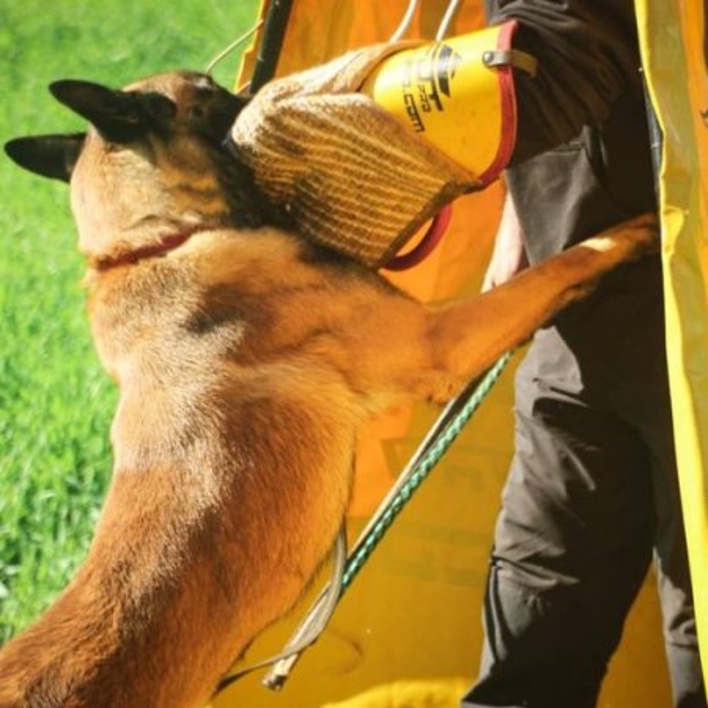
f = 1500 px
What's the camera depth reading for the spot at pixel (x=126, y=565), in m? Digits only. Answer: 1.38
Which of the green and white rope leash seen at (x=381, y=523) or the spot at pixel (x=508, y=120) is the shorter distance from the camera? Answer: spot at pixel (x=508, y=120)
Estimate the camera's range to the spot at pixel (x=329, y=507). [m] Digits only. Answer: 1.46
